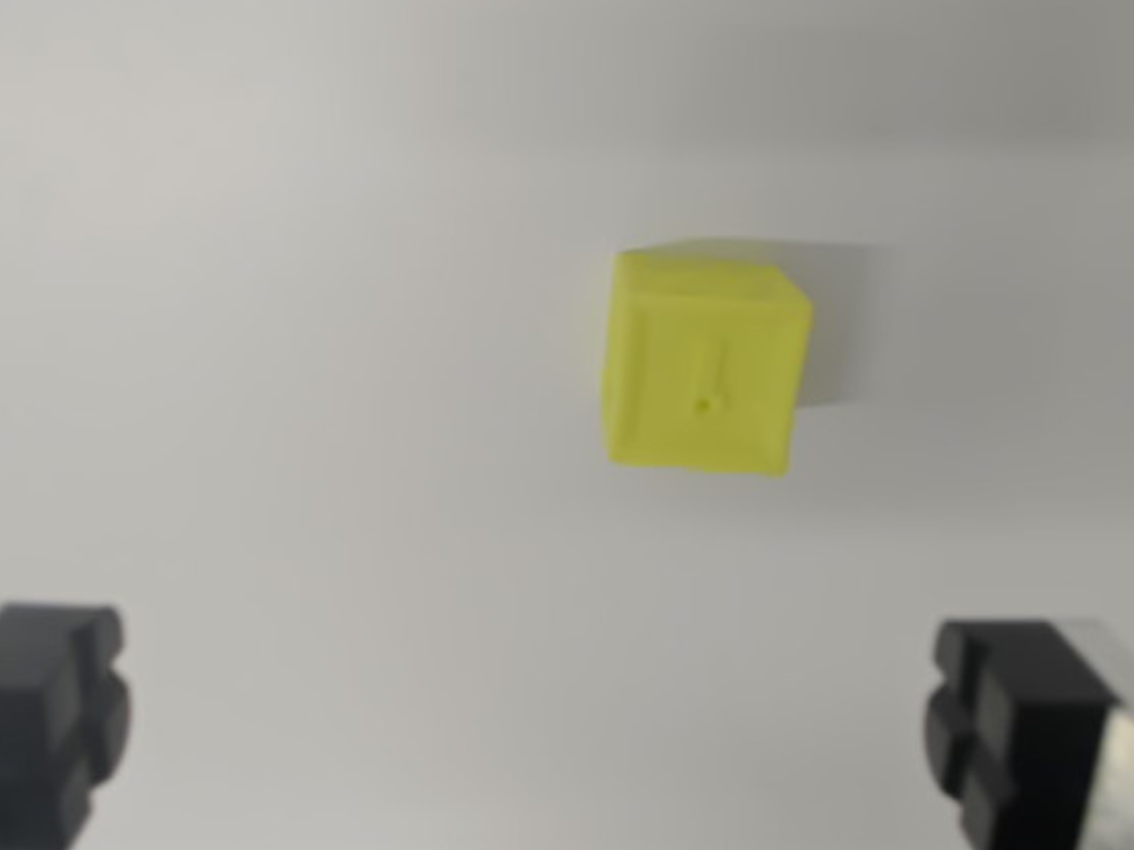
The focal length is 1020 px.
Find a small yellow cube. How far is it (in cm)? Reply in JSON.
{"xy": [709, 335], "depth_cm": 30.0}
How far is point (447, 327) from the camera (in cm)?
35.2
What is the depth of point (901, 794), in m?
0.411
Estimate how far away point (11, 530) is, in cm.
37.9
